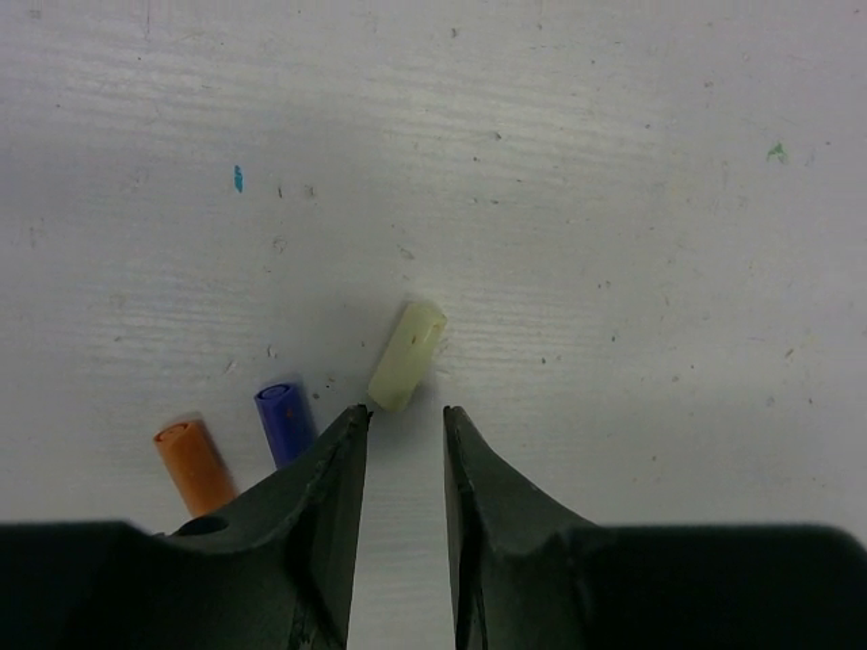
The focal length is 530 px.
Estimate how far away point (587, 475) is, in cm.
18.3
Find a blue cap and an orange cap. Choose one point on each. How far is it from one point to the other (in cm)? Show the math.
Blue cap: pixel (285, 412), depth ≈ 14.7 cm
Orange cap: pixel (184, 446), depth ≈ 14.6 cm
Difference in the image plane ≈ 2.9 cm
Depth difference = 14.7 - 14.6 = 0.1 cm
Distance = √(difference in the image plane² + depth difference²) = √(2.9² + 0.1²) = 2.9 cm
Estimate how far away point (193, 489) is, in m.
0.148
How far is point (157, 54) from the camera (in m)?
0.124
